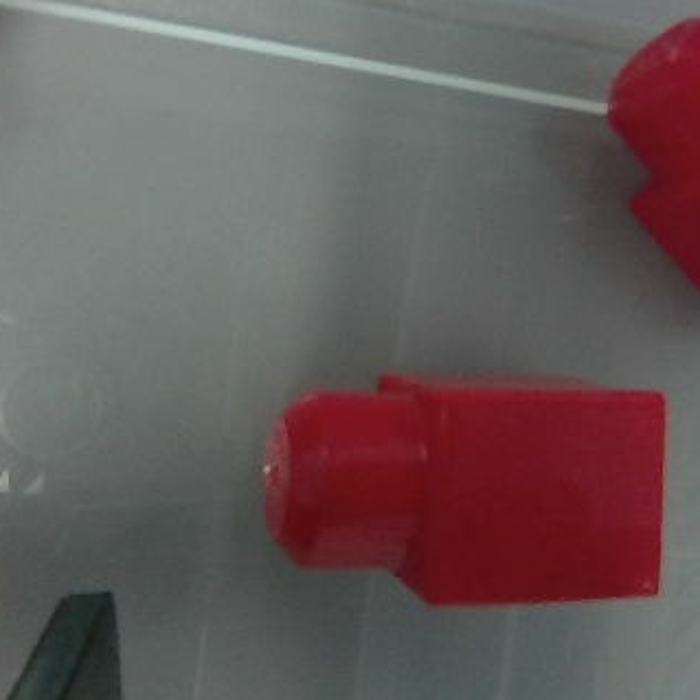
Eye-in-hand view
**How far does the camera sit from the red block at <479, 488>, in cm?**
~14.5 cm

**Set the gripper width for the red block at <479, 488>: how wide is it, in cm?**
~3.1 cm

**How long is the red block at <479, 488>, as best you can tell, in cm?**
~6.0 cm

